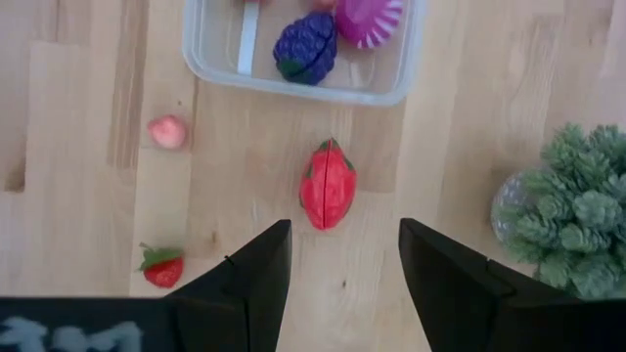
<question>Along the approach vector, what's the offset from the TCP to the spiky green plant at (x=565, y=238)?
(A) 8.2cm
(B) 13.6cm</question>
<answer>(A)</answer>
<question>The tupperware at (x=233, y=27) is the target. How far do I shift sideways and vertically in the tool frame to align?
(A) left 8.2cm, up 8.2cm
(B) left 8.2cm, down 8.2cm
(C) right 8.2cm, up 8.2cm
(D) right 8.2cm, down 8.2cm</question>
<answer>(A)</answer>
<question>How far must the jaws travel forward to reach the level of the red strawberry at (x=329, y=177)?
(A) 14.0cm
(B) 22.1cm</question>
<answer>(A)</answer>
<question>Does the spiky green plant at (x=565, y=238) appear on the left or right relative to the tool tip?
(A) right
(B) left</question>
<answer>(A)</answer>
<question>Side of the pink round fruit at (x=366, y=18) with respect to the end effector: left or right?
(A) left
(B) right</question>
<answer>(B)</answer>
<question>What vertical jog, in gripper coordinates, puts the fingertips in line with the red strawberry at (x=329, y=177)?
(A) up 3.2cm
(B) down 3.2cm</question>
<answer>(B)</answer>
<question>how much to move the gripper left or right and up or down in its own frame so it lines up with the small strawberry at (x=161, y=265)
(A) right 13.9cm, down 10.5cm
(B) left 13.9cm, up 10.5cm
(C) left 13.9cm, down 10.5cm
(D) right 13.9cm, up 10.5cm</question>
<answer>(C)</answer>
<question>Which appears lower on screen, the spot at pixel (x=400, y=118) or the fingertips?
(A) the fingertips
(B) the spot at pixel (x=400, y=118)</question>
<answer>(A)</answer>
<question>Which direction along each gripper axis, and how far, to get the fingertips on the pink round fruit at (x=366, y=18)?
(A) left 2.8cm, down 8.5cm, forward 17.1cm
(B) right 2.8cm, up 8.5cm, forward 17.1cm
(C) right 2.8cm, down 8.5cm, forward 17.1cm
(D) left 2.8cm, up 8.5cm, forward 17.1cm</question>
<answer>(B)</answer>
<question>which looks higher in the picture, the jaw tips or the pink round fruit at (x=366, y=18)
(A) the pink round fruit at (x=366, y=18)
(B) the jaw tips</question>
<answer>(A)</answer>
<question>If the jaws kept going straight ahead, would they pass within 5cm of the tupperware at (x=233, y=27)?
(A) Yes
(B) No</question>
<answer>(B)</answer>
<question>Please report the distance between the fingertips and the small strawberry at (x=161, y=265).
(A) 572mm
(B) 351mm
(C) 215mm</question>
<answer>(C)</answer>
